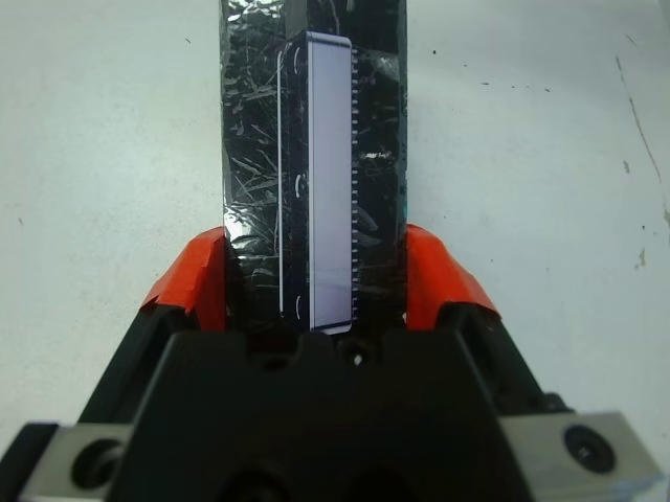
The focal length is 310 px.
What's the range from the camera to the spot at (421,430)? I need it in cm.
Approximately 4.5 cm
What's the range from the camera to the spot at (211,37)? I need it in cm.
Approximately 17.5 cm
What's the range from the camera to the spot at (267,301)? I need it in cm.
Approximately 10.6 cm
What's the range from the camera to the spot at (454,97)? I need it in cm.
Approximately 17.6 cm
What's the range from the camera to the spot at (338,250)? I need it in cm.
Approximately 10.4 cm
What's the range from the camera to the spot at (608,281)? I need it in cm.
Approximately 15.5 cm
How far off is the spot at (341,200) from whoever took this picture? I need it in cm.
Approximately 10.4 cm
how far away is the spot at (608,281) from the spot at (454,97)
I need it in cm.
Approximately 12.5 cm
